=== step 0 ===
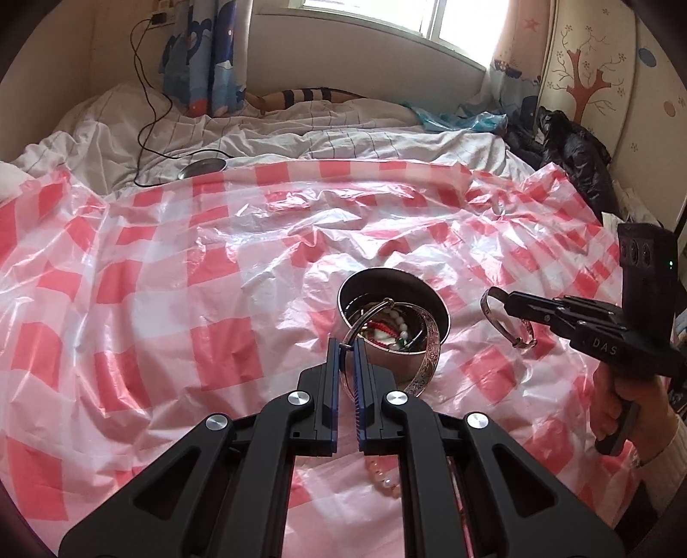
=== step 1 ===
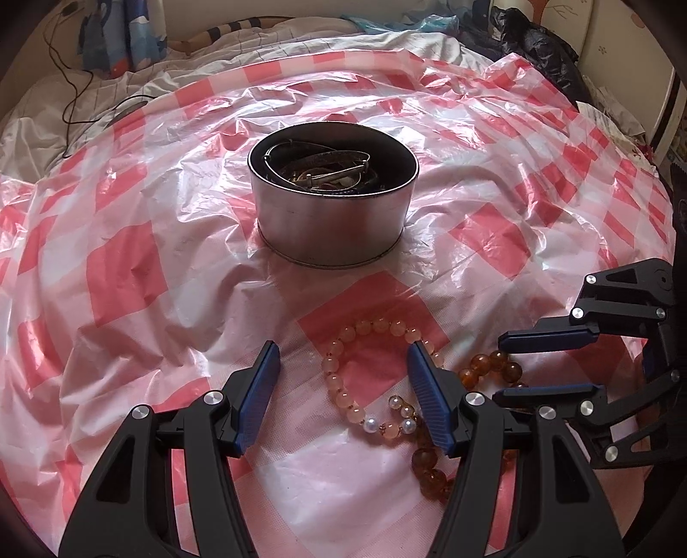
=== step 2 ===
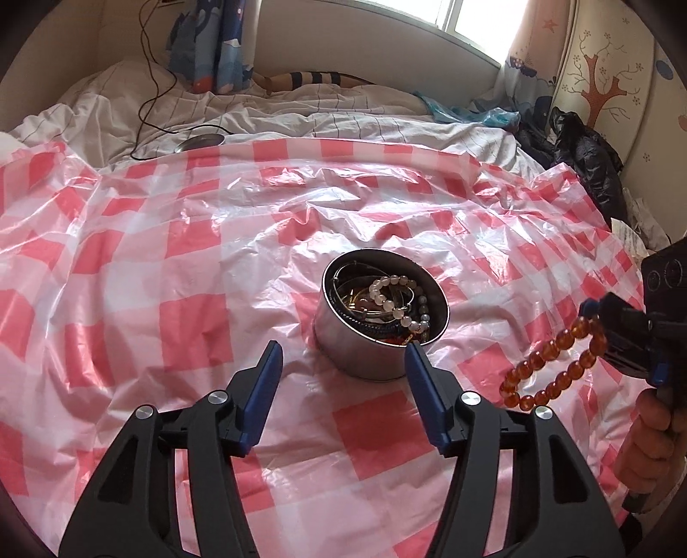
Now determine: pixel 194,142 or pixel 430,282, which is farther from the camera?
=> pixel 194,142
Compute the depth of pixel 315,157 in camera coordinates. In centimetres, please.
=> approx. 40.9 centimetres
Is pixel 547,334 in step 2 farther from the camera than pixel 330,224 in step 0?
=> no
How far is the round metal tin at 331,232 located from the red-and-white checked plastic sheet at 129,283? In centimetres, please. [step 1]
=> approx. 12.2 centimetres
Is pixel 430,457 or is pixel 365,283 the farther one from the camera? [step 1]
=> pixel 365,283
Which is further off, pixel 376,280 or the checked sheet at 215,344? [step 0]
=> pixel 376,280
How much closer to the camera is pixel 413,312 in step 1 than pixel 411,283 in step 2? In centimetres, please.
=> 9.4 centimetres
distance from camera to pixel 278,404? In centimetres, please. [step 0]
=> approx. 7.5 centimetres
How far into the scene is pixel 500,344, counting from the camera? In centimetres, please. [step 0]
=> approx. 24.4 centimetres
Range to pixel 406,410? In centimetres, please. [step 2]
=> approx. 16.7 centimetres
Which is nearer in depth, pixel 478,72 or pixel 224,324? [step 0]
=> pixel 224,324
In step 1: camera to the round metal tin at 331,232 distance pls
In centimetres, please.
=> approx. 12.7 centimetres
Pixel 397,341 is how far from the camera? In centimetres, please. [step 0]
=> approx. 22.3 centimetres
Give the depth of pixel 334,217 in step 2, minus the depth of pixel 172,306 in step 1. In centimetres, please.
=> 18.5 centimetres
